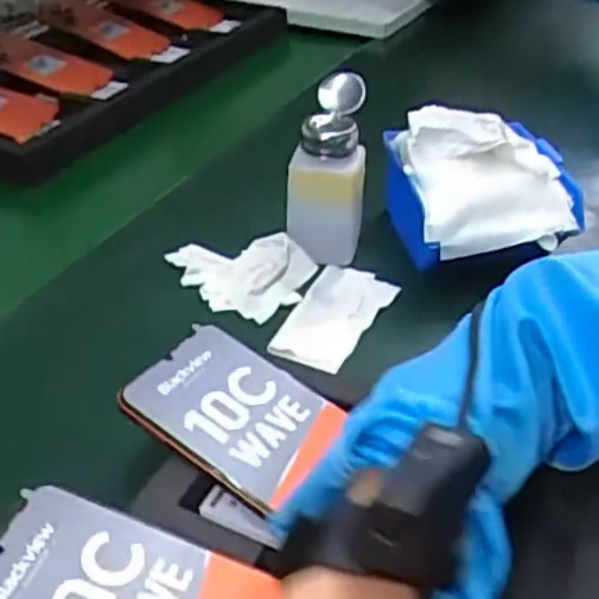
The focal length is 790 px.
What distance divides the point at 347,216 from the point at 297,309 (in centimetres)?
7.6

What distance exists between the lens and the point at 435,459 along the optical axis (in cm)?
28.4

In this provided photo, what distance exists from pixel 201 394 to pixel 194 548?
0.090 metres

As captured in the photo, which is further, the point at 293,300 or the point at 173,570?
the point at 293,300

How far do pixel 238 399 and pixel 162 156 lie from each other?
1.571ft

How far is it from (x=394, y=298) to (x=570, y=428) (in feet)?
0.622

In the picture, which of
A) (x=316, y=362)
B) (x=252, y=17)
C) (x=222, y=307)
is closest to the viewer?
(x=316, y=362)

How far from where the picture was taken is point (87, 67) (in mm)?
863

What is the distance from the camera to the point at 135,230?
62.3 cm

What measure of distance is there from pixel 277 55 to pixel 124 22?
180 mm

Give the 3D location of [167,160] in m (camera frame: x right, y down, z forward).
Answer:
(-0.139, -0.146, 0.850)

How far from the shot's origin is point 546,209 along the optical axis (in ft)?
1.775

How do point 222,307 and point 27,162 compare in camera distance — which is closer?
point 222,307

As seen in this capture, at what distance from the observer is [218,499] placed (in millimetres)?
406

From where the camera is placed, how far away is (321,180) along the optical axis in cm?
54.8

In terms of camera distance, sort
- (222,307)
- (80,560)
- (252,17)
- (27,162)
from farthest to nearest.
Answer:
(252,17), (27,162), (222,307), (80,560)

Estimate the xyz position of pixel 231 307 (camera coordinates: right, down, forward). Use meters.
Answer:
(-0.046, 0.005, 0.549)

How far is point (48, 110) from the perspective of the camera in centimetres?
78.4

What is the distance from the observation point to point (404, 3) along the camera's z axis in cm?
95.3

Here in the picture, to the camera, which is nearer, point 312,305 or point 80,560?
point 80,560

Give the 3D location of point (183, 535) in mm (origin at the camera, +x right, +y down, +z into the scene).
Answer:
(-53, 108, 361)

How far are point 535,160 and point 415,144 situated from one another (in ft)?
0.304

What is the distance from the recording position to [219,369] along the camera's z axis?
0.433 metres
